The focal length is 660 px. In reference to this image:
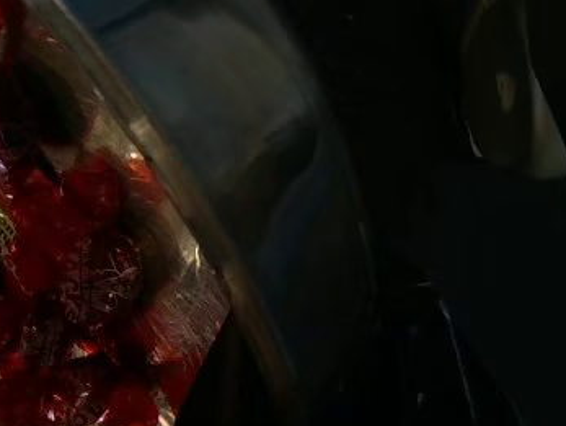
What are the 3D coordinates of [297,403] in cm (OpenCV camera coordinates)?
(0.2, 2.0, 6.9)

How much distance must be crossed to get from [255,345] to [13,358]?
12.8 cm

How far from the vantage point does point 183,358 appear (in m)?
0.17

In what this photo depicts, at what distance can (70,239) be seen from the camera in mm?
150

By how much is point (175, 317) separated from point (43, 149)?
0.05m

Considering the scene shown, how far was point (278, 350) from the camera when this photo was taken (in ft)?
0.22

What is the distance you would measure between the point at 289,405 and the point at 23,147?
0.10 metres

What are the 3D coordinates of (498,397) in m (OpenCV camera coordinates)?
(0.023, 0.020, 0.070)

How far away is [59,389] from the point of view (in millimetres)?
169

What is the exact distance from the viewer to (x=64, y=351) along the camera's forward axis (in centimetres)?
16.6

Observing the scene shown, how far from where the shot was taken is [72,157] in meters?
0.15

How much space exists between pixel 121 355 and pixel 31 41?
81 millimetres

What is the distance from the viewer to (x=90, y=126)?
0.470 feet

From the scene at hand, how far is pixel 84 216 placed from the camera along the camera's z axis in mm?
149

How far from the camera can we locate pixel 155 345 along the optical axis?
168mm

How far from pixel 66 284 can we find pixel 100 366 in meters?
0.03

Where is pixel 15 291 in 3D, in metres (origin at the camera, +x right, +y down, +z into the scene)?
(-0.070, 0.020, 0.170)
